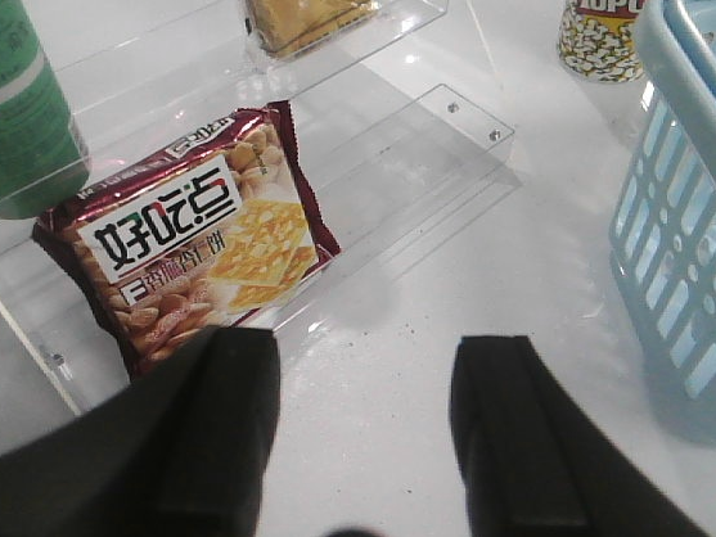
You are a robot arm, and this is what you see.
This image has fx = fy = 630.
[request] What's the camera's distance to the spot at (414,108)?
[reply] 0.53 metres.
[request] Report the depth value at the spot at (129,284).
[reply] 0.33 metres.
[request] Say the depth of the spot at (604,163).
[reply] 0.49 metres.
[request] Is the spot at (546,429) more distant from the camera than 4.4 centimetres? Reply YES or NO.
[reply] YES.
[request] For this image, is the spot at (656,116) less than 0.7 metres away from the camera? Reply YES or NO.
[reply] YES.
